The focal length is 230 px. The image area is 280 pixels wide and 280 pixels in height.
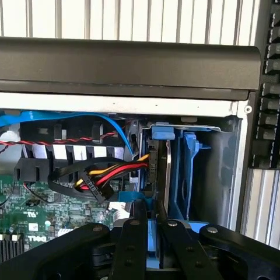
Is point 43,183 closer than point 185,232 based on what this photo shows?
No

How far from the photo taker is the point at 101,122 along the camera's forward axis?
220 millimetres

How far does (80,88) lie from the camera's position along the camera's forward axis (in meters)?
0.152

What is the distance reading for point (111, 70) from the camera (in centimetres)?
15.0

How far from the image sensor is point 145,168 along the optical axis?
0.173 m

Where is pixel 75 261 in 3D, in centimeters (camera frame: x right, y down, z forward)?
(-2.5, 4.8, 8.9)

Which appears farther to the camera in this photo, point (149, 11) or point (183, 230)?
point (149, 11)

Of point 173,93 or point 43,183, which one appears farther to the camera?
point 43,183

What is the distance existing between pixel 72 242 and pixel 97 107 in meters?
0.090

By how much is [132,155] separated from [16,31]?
0.246 meters

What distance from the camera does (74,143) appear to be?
0.222 m

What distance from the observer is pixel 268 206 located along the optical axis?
0.357 m

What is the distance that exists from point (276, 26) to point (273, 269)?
306 mm

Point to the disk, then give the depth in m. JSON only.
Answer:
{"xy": [159, 174], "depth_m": 0.181}

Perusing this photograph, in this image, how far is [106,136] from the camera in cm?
22.3

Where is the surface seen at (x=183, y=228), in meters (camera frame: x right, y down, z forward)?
(0.020, 0.040, 0.104)

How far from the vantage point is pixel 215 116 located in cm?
15.8

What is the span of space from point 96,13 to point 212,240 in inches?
12.44
